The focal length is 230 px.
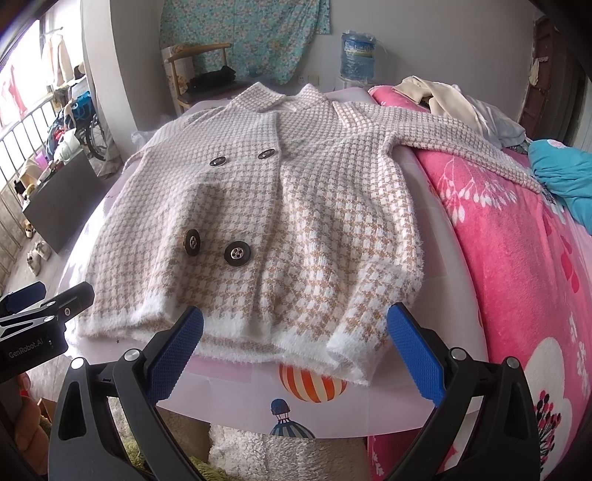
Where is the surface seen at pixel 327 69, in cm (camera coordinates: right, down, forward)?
(26.8, -139.4, 140.4)

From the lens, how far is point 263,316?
176mm

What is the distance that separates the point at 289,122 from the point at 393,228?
0.282 m

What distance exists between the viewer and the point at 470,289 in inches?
7.49

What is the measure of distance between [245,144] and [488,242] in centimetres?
36.3

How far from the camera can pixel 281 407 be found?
153mm

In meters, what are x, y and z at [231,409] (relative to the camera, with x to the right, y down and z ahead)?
(-0.053, 0.141, 0.152)

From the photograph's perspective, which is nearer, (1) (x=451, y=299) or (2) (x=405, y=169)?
(1) (x=451, y=299)

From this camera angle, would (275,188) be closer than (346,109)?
Yes

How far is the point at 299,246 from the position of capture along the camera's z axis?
210mm

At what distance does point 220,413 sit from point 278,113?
1.590 feet

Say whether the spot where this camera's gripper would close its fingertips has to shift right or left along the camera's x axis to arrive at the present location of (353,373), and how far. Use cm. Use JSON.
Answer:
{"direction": "right", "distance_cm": 4.0}

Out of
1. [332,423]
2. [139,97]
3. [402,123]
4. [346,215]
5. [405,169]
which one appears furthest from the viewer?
[139,97]

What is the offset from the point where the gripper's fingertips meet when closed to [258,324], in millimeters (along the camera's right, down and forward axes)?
(-29, 28, 45)

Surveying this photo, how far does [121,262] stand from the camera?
186mm

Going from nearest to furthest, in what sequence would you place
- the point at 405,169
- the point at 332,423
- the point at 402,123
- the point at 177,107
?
the point at 332,423 < the point at 405,169 < the point at 402,123 < the point at 177,107

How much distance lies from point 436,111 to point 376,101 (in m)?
0.190

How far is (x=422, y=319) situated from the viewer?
17.8 cm

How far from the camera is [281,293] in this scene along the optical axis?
18.6 cm

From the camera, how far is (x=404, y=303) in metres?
0.156

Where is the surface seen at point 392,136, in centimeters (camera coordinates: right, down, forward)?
(16.9, -18.5, 33.1)

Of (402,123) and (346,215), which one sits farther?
(402,123)

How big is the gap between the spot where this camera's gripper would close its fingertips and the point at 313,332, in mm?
50

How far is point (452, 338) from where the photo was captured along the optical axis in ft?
0.531

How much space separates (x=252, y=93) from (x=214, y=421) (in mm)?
609

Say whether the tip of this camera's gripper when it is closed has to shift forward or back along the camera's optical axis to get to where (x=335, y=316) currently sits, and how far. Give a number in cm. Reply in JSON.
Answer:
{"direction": "forward", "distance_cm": 4.1}

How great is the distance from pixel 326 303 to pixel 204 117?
0.462 metres
